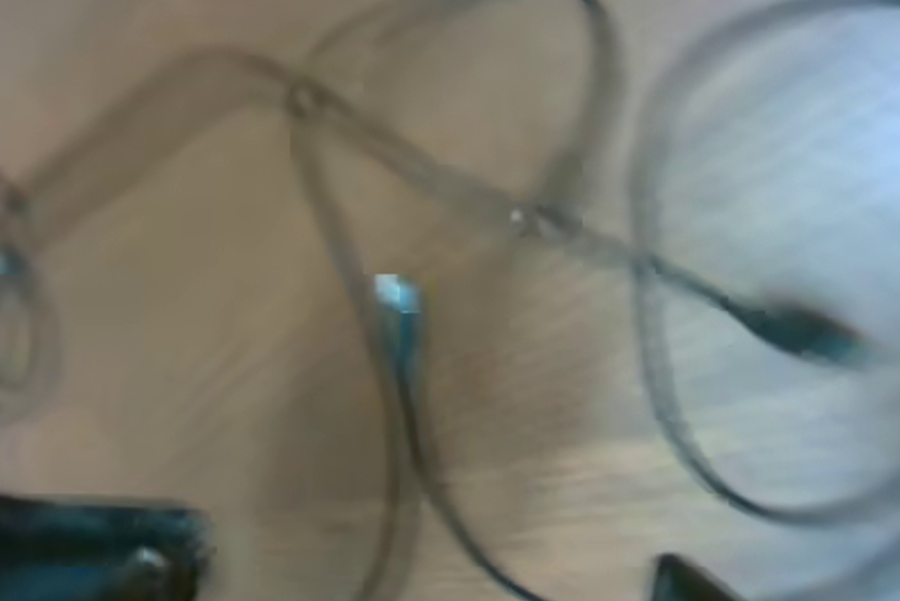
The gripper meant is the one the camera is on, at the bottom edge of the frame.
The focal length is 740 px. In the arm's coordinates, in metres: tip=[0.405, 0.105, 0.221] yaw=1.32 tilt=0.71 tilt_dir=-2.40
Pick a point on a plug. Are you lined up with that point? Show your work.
Plug: pixel (798, 330)
Going straight down, the gripper lands at: (786, 379)
Error right in the picture ≈ 0.004 m
Error up in the picture ≈ 0.020 m
Picture right, in the arm's axes = (cos(yaw), sin(yaw)) = (cos(1.32), sin(1.32)) = (0.248, 0.969)
Picture up, in the arm's axes = (-sin(yaw), cos(yaw)) = (-0.969, 0.248)
Move = error right × picture right + error up × picture up = 0.004 × (0.248, 0.969) + 0.020 × (-0.969, 0.248) = (-0.018, 0.009) m
New position = tip + move = (0.405, 0.105) + (-0.018, 0.009) = (0.387, 0.114) m
Distance to move = √((-0.018)² + 0.009²) = 0.02012 m
Lined up (within 0.02 m)? 0.02012 ≥ 0.02, so no
